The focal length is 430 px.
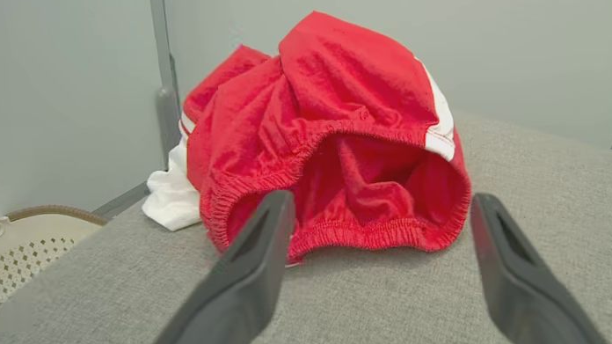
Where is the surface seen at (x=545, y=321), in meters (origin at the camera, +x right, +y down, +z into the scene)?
(0.039, 0.025, 0.065)

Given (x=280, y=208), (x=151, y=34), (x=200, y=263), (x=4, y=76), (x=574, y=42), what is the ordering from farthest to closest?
1. (x=151, y=34)
2. (x=574, y=42)
3. (x=4, y=76)
4. (x=200, y=263)
5. (x=280, y=208)

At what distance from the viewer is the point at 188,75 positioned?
3.519 feet

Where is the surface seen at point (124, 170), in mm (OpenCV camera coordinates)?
(-319, -3, 817)

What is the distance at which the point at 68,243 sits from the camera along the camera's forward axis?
70.2 cm

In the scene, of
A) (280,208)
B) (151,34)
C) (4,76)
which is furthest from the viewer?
(151,34)

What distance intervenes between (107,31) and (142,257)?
53.6cm

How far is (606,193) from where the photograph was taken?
0.341m

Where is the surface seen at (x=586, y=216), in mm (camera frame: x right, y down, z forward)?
(222, 35, 311)

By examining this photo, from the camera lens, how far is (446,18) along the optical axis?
752 millimetres

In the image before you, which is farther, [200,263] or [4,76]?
[4,76]

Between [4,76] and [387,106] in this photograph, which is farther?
[4,76]

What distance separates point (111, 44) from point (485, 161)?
610 mm

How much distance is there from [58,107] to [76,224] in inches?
6.82

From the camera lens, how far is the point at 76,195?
0.748 meters

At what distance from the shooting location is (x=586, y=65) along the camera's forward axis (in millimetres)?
678

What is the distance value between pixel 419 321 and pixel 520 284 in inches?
7.01

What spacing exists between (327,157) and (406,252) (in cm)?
8.2

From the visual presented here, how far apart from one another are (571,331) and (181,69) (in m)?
1.096

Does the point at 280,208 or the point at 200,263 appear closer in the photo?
the point at 280,208

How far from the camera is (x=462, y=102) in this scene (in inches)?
31.48

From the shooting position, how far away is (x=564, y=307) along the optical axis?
0.216ft

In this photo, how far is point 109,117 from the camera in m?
0.760
